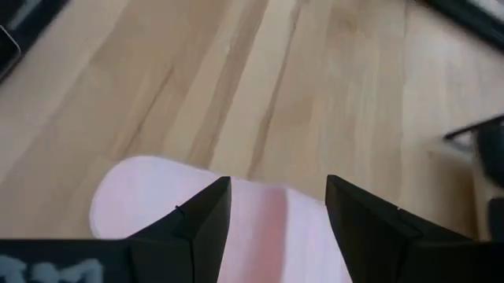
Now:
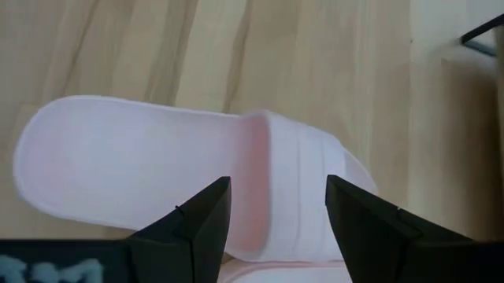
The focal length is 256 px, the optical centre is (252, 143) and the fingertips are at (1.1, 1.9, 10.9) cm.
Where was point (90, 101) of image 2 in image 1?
[151, 160]
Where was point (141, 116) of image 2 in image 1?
[185, 176]
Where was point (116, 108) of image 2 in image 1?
[167, 167]
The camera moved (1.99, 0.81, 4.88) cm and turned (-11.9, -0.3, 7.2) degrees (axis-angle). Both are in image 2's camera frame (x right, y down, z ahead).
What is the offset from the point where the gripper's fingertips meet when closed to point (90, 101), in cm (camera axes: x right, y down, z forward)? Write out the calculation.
Match in image 1: (151, 160)
Lens distortion: small
Corrected for the turn = (151, 160) rotated by (11.9, 0.3, -7.2) degrees = (152, 119)
Parallax in x = 152 - 90 = 62 px
Pixels from centre = 152 - 252 = -100 px
Depth = (focal length * move right - pixels from centre * move ahead) / parallax = (256 * 1.99 - (-100) * 4.88) / 62 = (509.44 - (-488)) / 62 = 997.44 / 62 = 16.1 cm
Right of the camera = (x - centre x) * depth / focal length = (90 - 252) * 16.1 / 256 = -10.2 cm
Down from the camera = (y - centre y) * depth / focal length = (101 - 143) * 16.1 / 256 = -2.6 cm
Offset = (right, down, depth) - fingertips = (-10.2, -2.6, 16.1) - (1.1, 1.9, 10.9) = (-11.3, -4.5, 5.2) cm
Is that point where the fingertips would close? no
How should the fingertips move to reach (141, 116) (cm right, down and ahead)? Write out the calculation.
Match in image 1: (185, 176)
Lens distortion: small
Corrected for the turn = (185, 176) rotated by (11.9, 0.3, -7.2) degrees = (188, 131)
Parallax in x = 188 - 141 = 47 px
Pixels from centre = 188 - 252 = -64 px
Depth = (focal length * move right - pixels from centre * move ahead) / parallax = (256 * 1.99 - (-64) * 4.88) / 47 = (509.44 - (-312.32)) / 47 = 821.76 / 47 = 17.5 cm
Right of the camera = (x - centre x) * depth / focal length = (141 - 252) * 17.5 / 256 = -7.6 cm
Down from the camera = (y - centre y) * depth / focal length = (116 - 143) * 17.5 / 256 = -1.8 cm
Offset = (right, down, depth) - fingertips = (-7.6, -1.8, 17.5) - (1.1, 1.9, 10.9) = (-8.7, -3.7, 6.6) cm
Is that point where the fingertips would close? no
